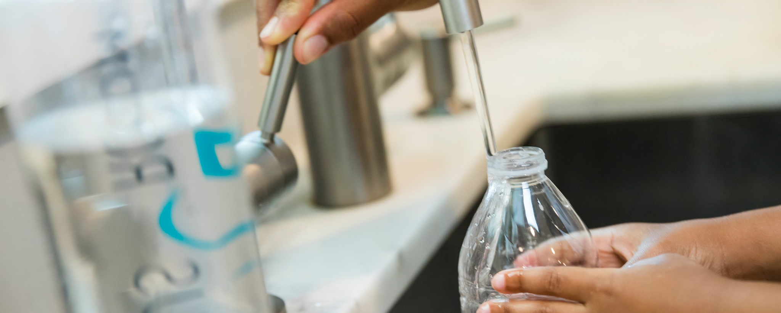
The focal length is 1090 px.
- width of the stainless steel faucet at pixel (351, 114) (centimetres): 5.0
- the faucet handle lever at pixel (278, 90) est. width (centimetres): 1.2
- the bottle opening real-world length (centimetres): 2.7
